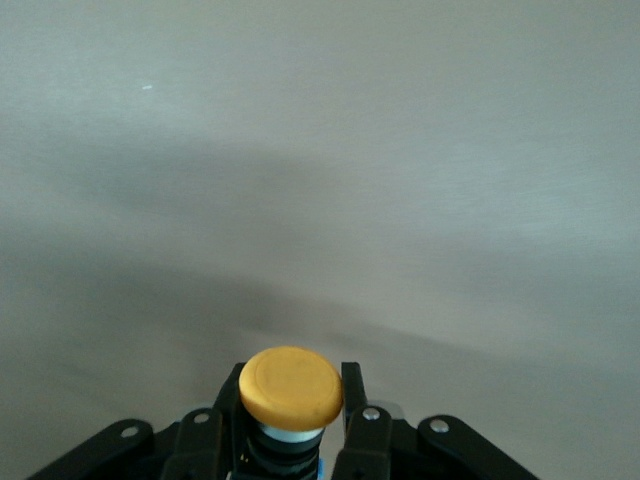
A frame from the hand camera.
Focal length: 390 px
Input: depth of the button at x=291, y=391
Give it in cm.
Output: 13.3 centimeters
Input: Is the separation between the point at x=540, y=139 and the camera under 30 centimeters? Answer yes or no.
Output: yes
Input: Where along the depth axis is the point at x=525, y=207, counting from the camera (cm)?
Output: 20.8 centimeters
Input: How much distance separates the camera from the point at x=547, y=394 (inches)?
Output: 8.8 inches
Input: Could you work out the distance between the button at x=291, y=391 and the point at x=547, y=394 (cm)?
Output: 17.2 centimeters
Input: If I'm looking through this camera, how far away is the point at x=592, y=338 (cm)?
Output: 21.6 centimeters
